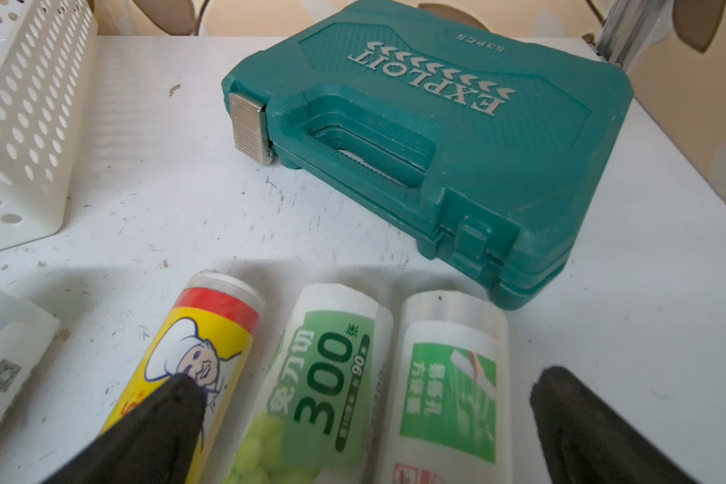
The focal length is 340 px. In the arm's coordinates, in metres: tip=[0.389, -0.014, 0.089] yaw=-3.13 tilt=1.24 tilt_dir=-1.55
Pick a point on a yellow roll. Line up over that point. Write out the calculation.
Yellow roll: at (203, 338)
Where the gripper would land: (357, 430)
Error right in the picture: about -0.065 m
Error up in the picture: about 0.031 m
Picture right, in the arm's axes = (cos(yaw), sin(yaw)) = (cos(-3.13), sin(-3.13)) = (-1.000, -0.012)
Picture up, in the arm's axes = (-sin(yaw), cos(yaw)) = (0.012, -1.000)
Move = error right * picture right + error up * picture up = -0.065 * (-1.000, -0.012) + 0.031 * (0.012, -1.000) = (0.065, -0.030) m
Goal = tip + move = (0.389, -0.014) + (0.065, -0.030) = (0.454, -0.044) m
Distance to move = sqrt(0.065^2 + (-0.030)^2) = 0.072 m
Lined up already (within 0.02 m)? 0.072 >= 0.02, so no
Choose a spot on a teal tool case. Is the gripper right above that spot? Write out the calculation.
Teal tool case: at (437, 121)
Where the gripper would land: (357, 430)
Error right in the picture: about 0.047 m
Error up in the picture: about 0.150 m
Picture right, in the arm's axes = (cos(yaw), sin(yaw)) = (cos(-3.13), sin(-3.13)) = (-1.000, -0.012)
Picture up, in the arm's axes = (-sin(yaw), cos(yaw)) = (0.012, -1.000)
Move = error right * picture right + error up * picture up = 0.047 * (-1.000, -0.012) + 0.150 * (0.012, -1.000) = (-0.045, -0.151) m
Goal = tip + move = (0.389, -0.014) + (-0.045, -0.151) = (0.344, -0.165) m
Distance to move = sqrt((-0.045)^2 + (-0.151)^2) = 0.158 m
Lined up (within 0.02 m)? 0.158 >= 0.02, so no
